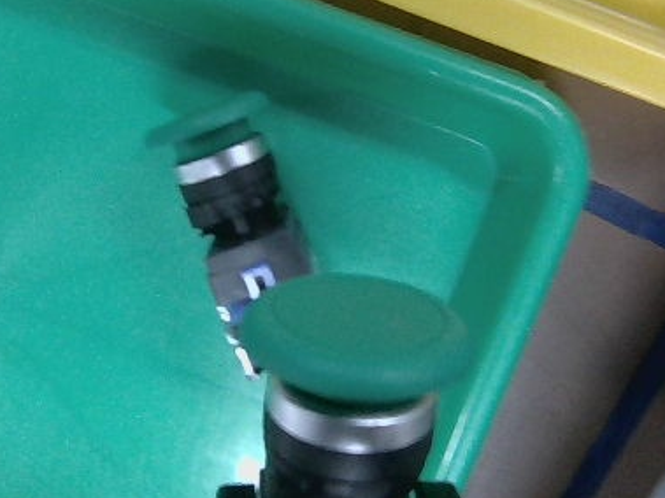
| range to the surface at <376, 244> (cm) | 26.6 |
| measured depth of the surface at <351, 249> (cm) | 26.6 |
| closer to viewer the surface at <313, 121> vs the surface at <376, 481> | surface at <376, 481> |
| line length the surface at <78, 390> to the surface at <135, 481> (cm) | 3.8 |
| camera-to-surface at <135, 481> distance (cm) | 28.0 |
